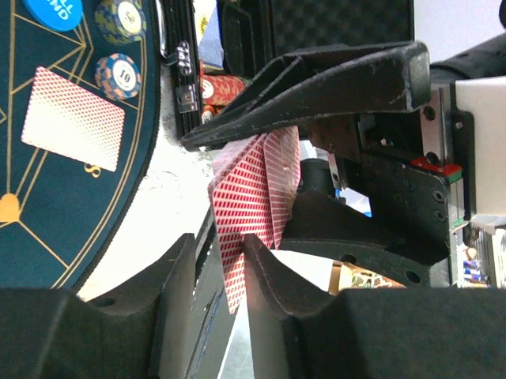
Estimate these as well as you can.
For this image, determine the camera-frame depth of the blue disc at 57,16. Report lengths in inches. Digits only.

10.7

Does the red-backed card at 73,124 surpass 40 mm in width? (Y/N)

Y

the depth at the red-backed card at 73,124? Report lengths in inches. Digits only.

11.3

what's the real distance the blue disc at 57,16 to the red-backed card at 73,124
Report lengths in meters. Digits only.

0.086

